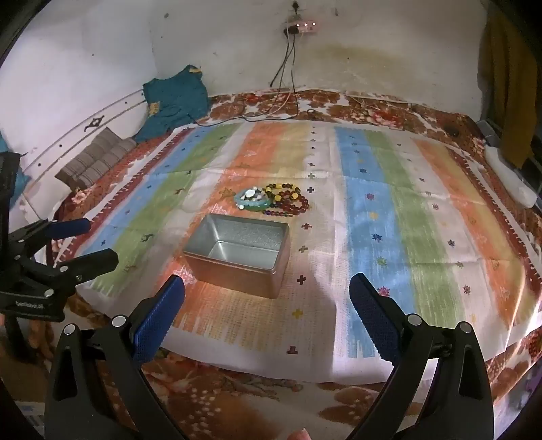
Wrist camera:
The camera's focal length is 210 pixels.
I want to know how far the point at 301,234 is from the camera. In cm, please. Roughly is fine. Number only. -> 37
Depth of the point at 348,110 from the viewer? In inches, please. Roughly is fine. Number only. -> 33
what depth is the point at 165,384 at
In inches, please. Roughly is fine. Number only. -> 7
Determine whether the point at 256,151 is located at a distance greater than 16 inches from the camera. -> yes
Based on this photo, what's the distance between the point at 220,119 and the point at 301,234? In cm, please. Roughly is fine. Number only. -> 79
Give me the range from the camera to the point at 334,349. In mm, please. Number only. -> 204
